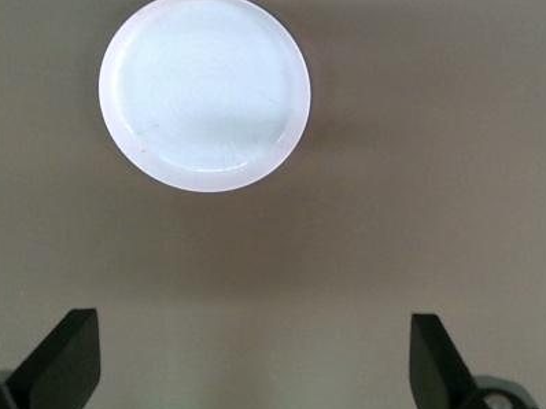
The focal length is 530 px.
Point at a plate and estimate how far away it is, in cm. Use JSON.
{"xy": [203, 76], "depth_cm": 47.8}
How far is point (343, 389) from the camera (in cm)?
62.0
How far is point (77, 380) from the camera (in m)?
0.135
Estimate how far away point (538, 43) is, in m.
0.487
